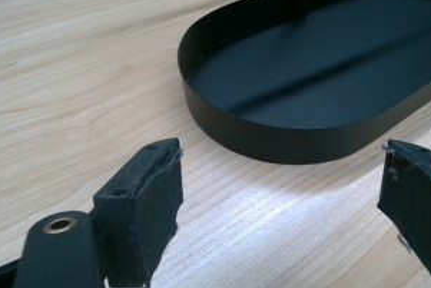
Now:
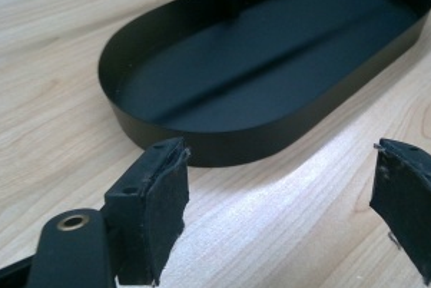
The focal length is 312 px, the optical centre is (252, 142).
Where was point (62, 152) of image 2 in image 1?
[136, 134]
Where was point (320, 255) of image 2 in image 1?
[393, 263]
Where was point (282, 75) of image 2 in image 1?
[351, 79]
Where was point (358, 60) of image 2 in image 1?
[429, 71]
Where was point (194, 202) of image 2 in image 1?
[262, 197]
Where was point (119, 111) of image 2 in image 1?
[199, 99]
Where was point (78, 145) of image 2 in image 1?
[151, 129]
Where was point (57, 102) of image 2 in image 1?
[131, 86]
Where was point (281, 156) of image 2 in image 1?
[351, 160]
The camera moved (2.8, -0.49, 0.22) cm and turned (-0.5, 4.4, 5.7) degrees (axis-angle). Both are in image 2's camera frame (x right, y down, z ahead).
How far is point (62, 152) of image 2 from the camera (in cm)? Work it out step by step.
Match in image 1: (136, 134)
Lens distortion: small
With the camera's turn undone = (136, 134) rotated by (0.5, -4.4, -5.7) degrees = (108, 144)
Shift in x = 108 - 62 = 46 px
Pixels from centre = 108 - 252 = -144 px
Depth = (focal length · move right - pixels from centre · move ahead) / shift = (312 · 2.8 - (-144) · 0.22) / 46 = (873.6 - (-31.68)) / 46 = 905.28 / 46 = 19.7 cm
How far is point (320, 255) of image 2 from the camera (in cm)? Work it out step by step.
Match in image 1: (393, 263)
Lens distortion: small
With the camera's turn undone = (393, 263) rotated by (0.5, -4.4, -5.7) degrees = (375, 243)
Shift in x = 375 - 320 = 55 px
Pixels from centre = 375 - 252 = 123 px
Depth = (focal length · move right - pixels from centre · move ahead) / shift = (312 · 2.8 - 123 · 0.22) / 55 = (873.6 - 27.06) / 55 = 846.54 / 55 = 15.4 cm
